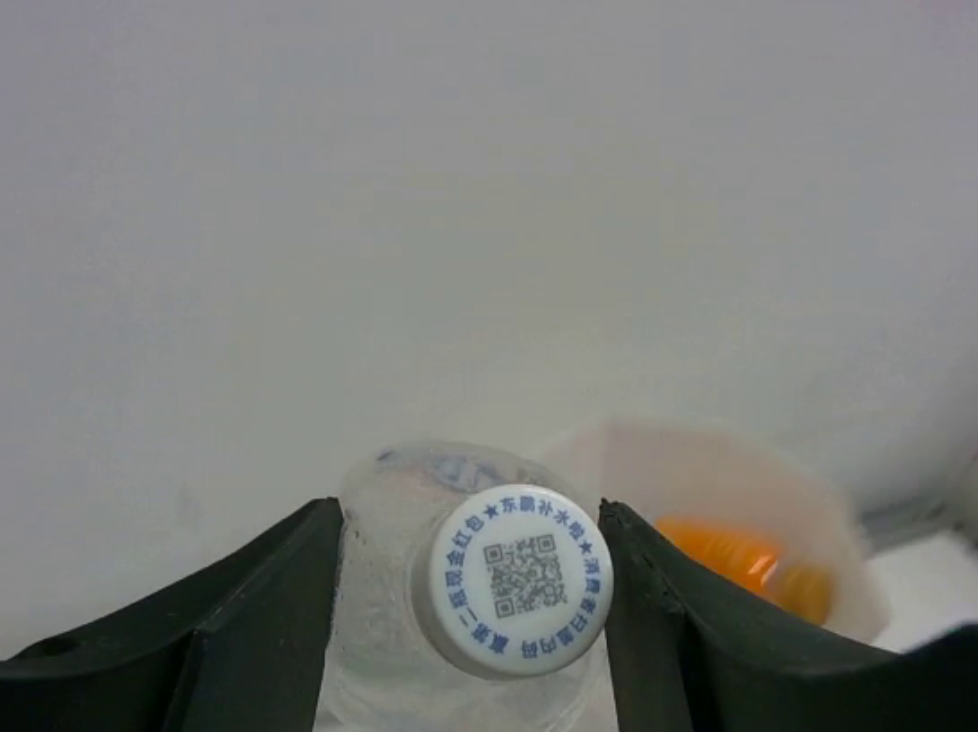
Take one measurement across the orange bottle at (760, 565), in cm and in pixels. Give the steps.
True size ≈ 12.6 cm
Endpoints: (665, 517), (831, 602)
Size in the image = sqrt((831 - 665)^2 + (602 - 517)^2) = 186 px
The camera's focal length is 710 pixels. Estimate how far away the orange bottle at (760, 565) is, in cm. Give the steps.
Distance = focal length * true size / size in the image = 710 * 12.6 / 186 = 48.1 cm
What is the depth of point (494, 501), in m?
0.111
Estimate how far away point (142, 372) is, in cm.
41.5
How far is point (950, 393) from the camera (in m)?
0.771
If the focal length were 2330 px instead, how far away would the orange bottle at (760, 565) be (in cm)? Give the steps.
Distance = focal length * true size / size in the image = 2330 * 12.6 / 186 = 157.8 cm
